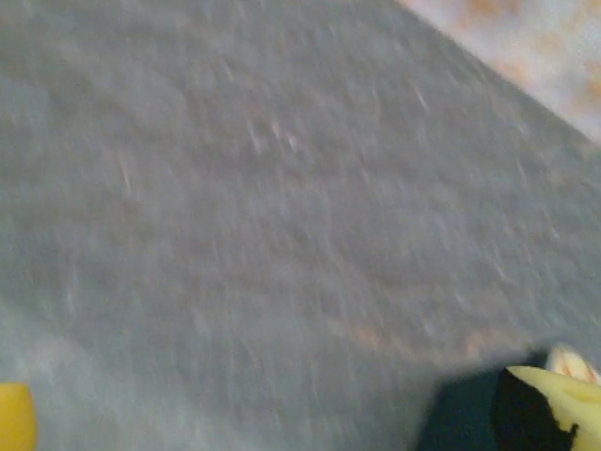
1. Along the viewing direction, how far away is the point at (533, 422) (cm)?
about 8.5 centimeters
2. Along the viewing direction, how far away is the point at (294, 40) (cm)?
about 37.3 centimeters
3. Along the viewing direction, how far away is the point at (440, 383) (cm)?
about 30.3 centimeters
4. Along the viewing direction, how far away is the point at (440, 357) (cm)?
about 31.1 centimeters
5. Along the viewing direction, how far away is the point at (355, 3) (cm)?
about 43.1 centimeters
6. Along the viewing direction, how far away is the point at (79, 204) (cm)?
about 24.5 centimeters
